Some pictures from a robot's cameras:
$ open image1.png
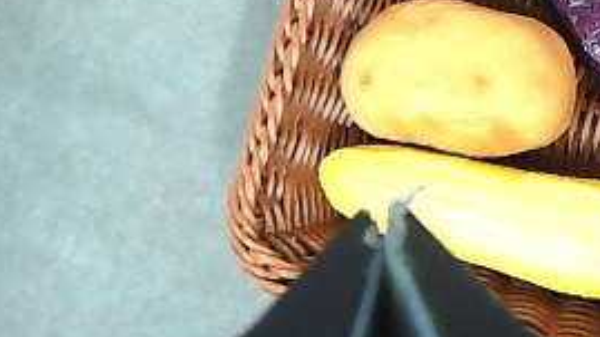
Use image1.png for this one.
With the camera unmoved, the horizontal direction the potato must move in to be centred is left.
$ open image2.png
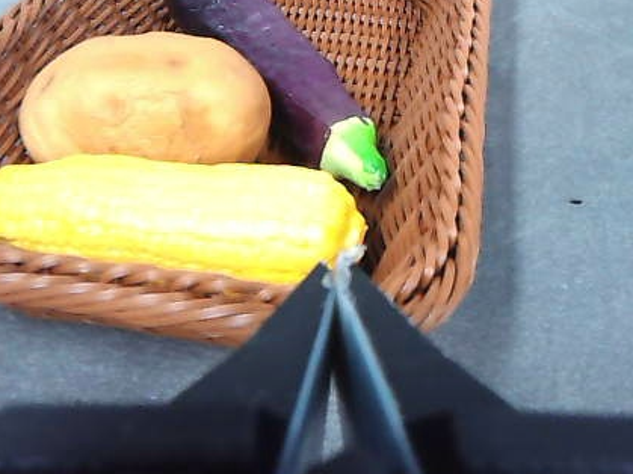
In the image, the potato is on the left.
